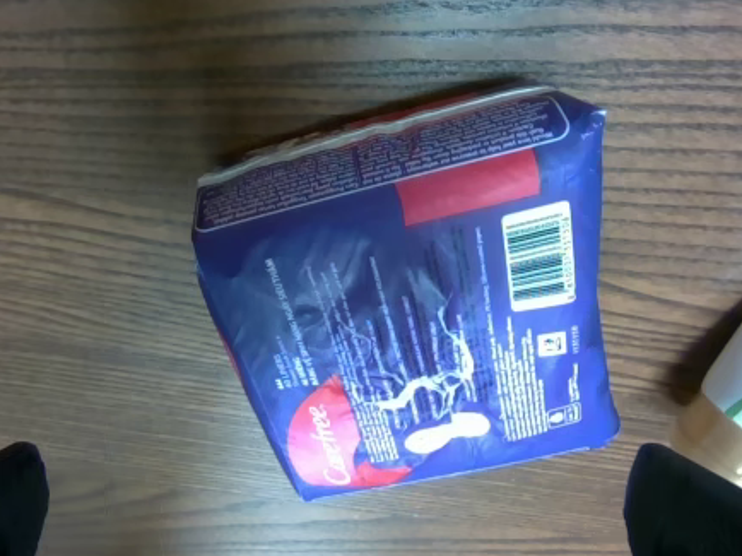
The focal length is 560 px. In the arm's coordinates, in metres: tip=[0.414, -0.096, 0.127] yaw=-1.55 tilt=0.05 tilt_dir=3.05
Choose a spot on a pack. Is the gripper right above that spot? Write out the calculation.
Pack: pixel (397, 235)
Where the gripper would land: (324, 271)
Gap right in the image ≈ 0.020 m
Gap up in the image ≈ 0.013 m
Image right, in the arm's axes = (cos(yaw), sin(yaw)) = (cos(-1.55), sin(-1.55)) = (0.021, -1.000)
Image up, in the arm's axes = (-sin(yaw), cos(yaw)) = (1.000, 0.021)
Move = gap right × image right + gap up × image up = 0.020 × (0.021, -1.000) + 0.013 × (1.000, 0.021) = (0.013, -0.020) m
Target = tip + move = (0.414, -0.096) + (0.013, -0.020) = (0.427, -0.116) m
Length of the move = √(0.013² + (-0.020)²) = 0.024 m
Lined up (within 0.02 m)? 0.024 ≥ 0.02, so no
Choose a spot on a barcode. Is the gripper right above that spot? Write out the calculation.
Barcode: pixel (537, 235)
Where the gripper would land: (324, 271)
Gap right in the image ≈ 0.059 m
Gap up in the image ≈ 0.013 m
Image right, in the arm's axes = (cos(yaw), sin(yaw)) = (cos(-1.55), sin(-1.55)) = (0.021, -1.000)
Image up, in the arm's axes = (-sin(yaw), cos(yaw)) = (1.000, 0.021)
Move = gap right × image right + gap up × image up = 0.059 × (0.021, -1.000) + 0.013 × (1.000, 0.021) = (0.014, -0.059) m
Target = tip + move = (0.414, -0.096) + (0.014, -0.059) = (0.428, -0.155) m
Length of the move = √(0.014² + (-0.059)²) = 0.061 m
Lined up (within 0.02 m)? 0.061 ≥ 0.02, so no
